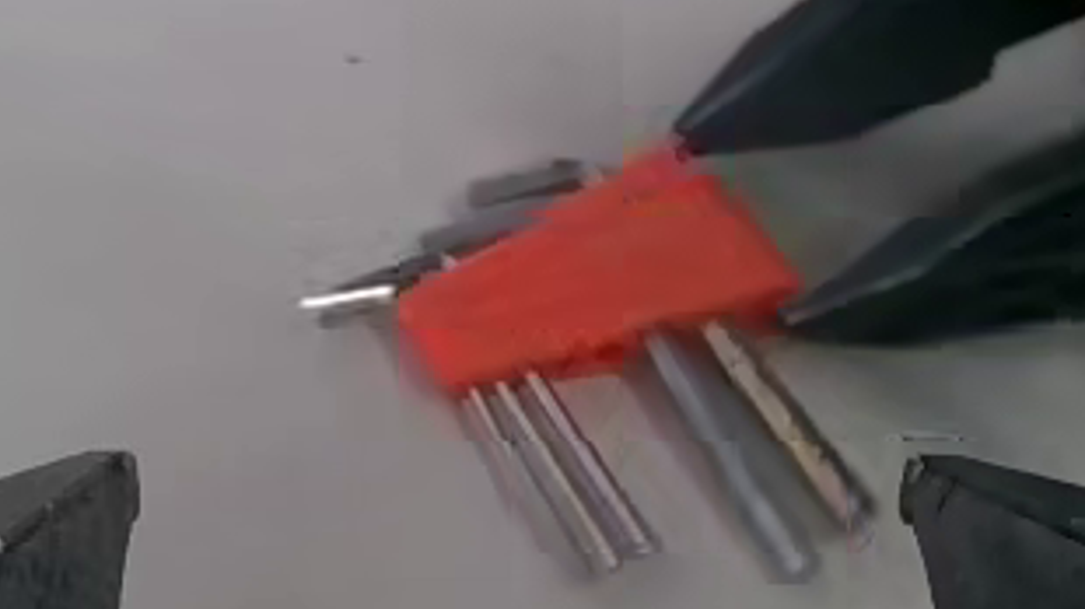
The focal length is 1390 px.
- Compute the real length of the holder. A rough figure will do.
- 5 cm.
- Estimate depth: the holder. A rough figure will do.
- 18 cm.
